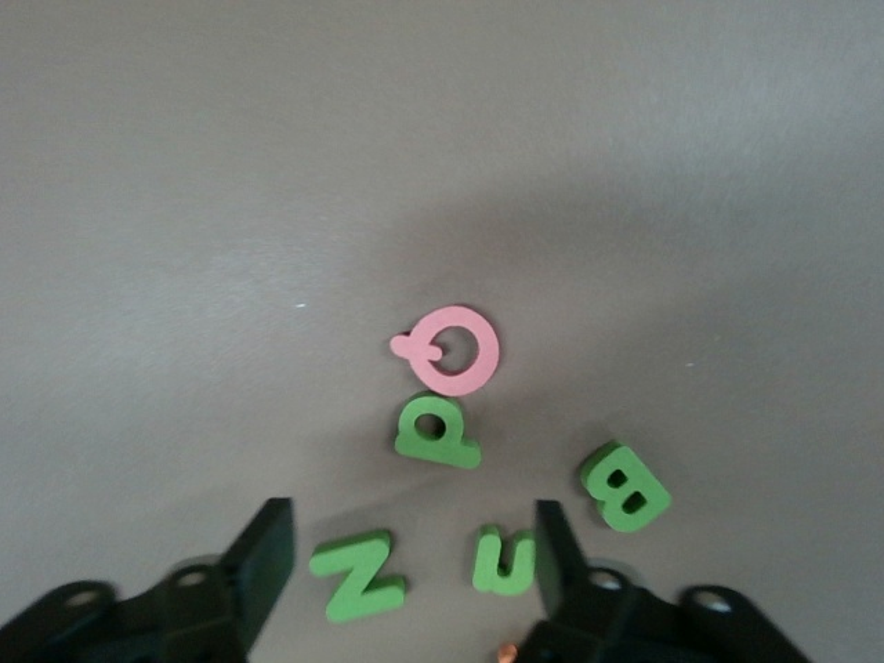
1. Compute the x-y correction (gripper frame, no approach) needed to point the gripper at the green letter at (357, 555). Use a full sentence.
The sideways and vertical offset from the gripper's axis to the green letter at (357, 555) is 0.9 in left and 1.0 in down.
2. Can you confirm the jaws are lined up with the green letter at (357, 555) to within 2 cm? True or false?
False.
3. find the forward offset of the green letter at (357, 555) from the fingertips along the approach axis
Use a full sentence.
To be level with the green letter at (357, 555), the gripper must still advance 1.5 in.
